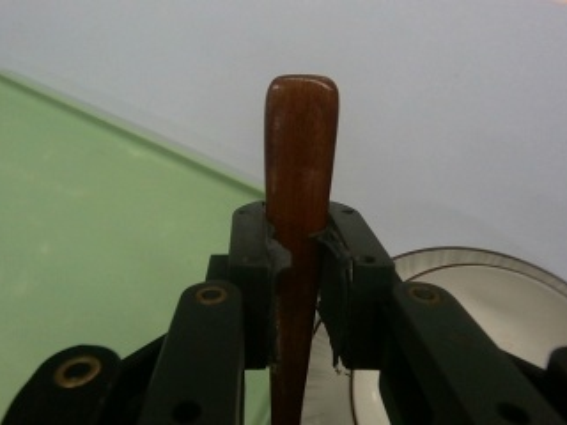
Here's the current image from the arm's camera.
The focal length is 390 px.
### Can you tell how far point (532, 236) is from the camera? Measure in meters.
0.257

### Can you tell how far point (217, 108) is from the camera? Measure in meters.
0.305

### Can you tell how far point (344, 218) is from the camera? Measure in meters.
0.098

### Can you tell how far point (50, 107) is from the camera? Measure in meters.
0.317

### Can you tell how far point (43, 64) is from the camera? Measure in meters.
0.336

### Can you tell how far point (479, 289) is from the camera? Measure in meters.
0.200

